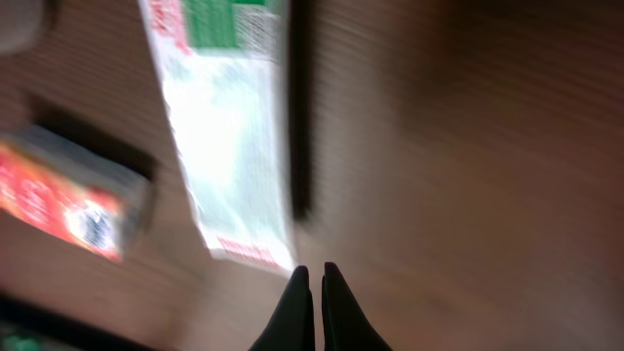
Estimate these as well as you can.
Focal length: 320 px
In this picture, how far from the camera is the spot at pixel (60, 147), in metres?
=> 0.163 m
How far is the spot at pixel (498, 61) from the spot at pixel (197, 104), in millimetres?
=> 117 mm
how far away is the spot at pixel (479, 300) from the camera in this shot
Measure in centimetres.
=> 18.6 cm
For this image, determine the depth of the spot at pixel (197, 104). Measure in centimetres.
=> 12.7 cm
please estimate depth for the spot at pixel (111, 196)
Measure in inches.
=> 6.3 in
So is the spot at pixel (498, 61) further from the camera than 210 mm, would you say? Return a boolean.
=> false
